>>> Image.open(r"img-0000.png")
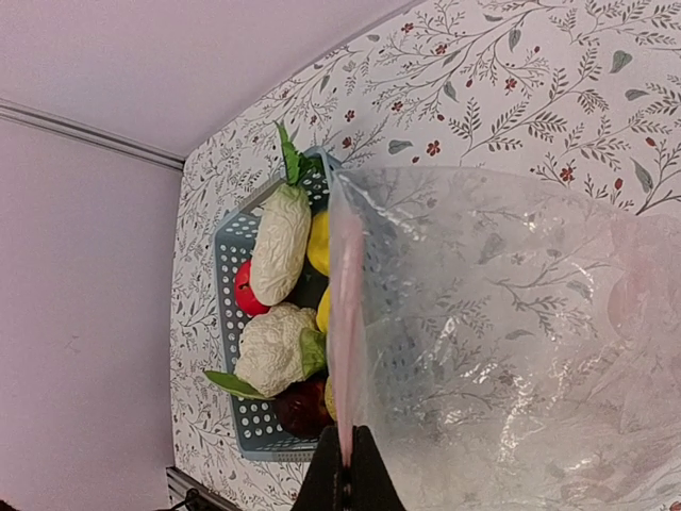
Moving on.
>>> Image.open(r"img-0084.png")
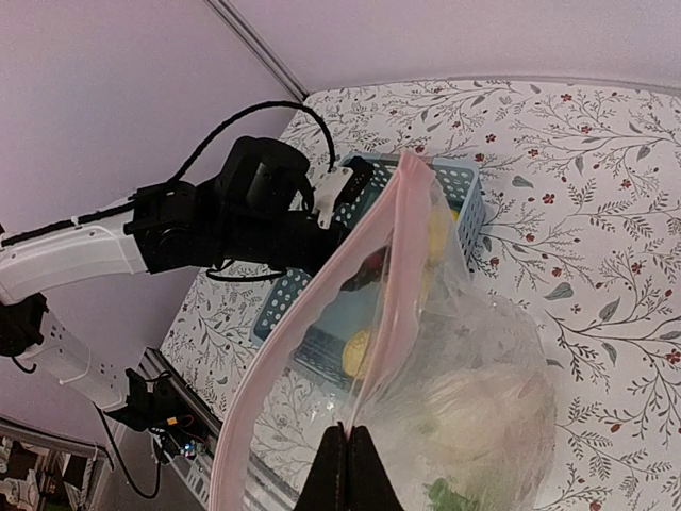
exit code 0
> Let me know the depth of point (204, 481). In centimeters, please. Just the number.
47.7
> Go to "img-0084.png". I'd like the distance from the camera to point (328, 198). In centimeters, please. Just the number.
38.9
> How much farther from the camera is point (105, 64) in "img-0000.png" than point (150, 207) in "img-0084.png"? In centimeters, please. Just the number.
18.6
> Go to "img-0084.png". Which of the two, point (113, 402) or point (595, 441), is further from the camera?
point (113, 402)
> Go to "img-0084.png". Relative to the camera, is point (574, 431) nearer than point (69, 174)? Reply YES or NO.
YES.
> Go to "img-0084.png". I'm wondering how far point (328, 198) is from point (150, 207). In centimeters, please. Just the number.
18.5
